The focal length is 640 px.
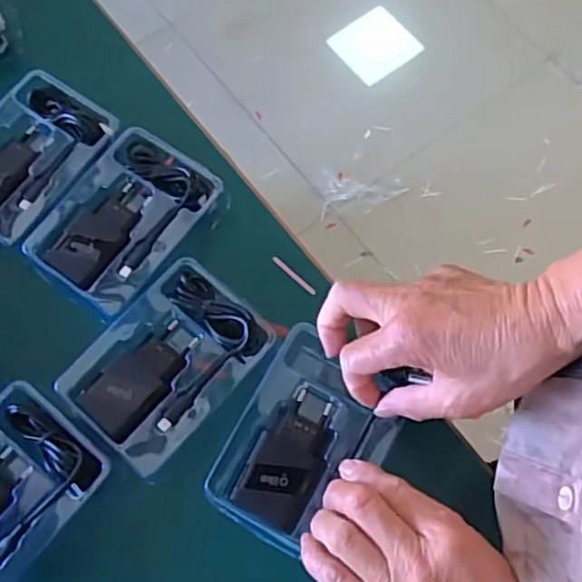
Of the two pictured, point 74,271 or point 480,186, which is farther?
point 480,186

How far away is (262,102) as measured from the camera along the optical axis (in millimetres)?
1382

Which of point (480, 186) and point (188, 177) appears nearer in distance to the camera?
point (188, 177)

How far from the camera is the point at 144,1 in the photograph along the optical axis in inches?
56.56

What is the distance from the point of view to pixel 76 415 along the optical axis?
0.384 metres

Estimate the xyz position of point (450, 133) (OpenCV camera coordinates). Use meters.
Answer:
(0.327, -0.324, 1.337)

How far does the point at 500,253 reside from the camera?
4.145ft

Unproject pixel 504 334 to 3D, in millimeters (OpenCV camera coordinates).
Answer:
(107, 22, 323)

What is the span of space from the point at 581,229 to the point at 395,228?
35.3 centimetres

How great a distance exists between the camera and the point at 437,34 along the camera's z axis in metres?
1.615

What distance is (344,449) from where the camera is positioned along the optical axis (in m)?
0.383

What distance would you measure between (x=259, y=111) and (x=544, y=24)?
0.724 m

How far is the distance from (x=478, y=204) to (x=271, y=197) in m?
0.411

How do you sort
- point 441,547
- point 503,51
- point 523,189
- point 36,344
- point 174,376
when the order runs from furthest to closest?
point 503,51, point 523,189, point 36,344, point 174,376, point 441,547

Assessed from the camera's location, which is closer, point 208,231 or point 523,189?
point 208,231

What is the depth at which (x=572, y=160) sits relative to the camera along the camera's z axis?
1311 millimetres

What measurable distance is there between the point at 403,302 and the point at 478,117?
1109 millimetres

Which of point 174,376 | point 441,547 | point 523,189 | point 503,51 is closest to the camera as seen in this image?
point 441,547

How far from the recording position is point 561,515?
0.321 meters

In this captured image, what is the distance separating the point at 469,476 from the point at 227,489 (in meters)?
0.155

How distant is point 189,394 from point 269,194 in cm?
91.9

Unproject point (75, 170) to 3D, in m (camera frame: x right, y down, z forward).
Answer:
(-0.151, -0.084, 0.444)

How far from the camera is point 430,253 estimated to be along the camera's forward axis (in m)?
1.269
